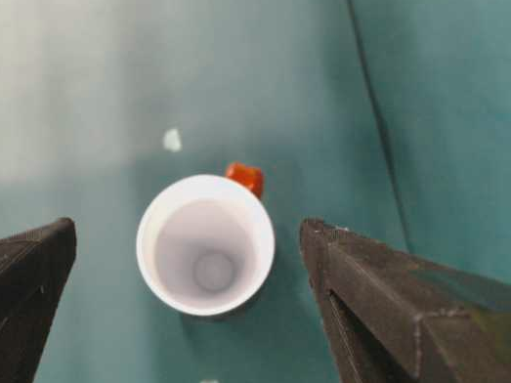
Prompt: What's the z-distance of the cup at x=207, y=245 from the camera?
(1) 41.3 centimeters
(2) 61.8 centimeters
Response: (1)

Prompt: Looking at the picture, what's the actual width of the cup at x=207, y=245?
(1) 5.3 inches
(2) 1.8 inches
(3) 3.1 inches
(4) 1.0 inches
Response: (3)

